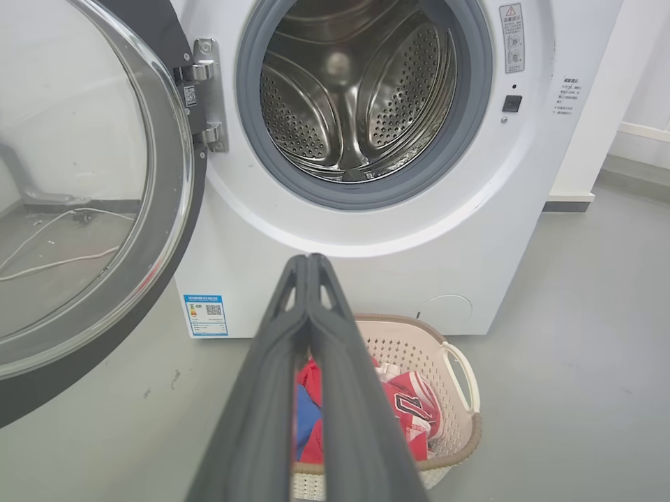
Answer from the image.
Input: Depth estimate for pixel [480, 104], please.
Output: roughly 47.3 cm
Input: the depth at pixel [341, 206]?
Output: roughly 54.9 cm
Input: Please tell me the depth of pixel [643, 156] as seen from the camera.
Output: roughly 150.6 cm
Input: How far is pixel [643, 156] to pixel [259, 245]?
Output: roughly 182.3 cm
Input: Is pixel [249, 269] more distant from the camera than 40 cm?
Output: yes
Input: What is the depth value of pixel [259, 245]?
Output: roughly 55.8 cm
